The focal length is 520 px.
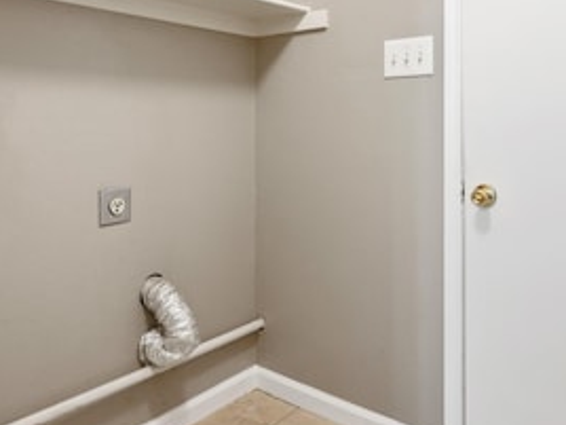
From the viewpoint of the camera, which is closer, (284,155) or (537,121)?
(537,121)

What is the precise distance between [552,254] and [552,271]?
47 millimetres

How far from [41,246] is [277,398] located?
1.15m

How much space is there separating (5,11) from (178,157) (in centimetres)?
74

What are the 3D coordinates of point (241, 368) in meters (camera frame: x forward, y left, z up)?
(2.22, 0.17, -0.61)

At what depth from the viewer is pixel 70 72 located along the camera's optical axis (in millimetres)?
1486

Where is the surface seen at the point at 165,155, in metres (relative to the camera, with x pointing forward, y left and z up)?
(1.80, 0.42, 0.21)

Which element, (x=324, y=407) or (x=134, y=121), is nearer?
(x=134, y=121)

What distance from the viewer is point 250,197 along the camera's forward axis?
2.16 metres

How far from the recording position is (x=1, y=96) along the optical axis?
1.35m

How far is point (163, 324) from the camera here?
174 cm

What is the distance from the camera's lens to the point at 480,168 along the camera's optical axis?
1585mm

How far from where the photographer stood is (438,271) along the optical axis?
1736 millimetres

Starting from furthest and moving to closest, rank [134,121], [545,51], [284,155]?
[284,155] → [134,121] → [545,51]

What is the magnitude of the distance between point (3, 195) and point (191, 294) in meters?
0.78

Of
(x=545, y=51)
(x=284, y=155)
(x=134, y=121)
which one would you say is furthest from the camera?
(x=284, y=155)

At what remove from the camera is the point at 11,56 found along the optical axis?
1350 millimetres

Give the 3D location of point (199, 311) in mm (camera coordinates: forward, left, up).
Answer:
(1998, 315, -348)

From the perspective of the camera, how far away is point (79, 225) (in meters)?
1.59

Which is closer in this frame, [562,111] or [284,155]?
[562,111]

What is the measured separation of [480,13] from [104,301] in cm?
146

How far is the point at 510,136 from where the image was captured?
4.97 ft

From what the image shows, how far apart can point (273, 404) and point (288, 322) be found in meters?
0.32
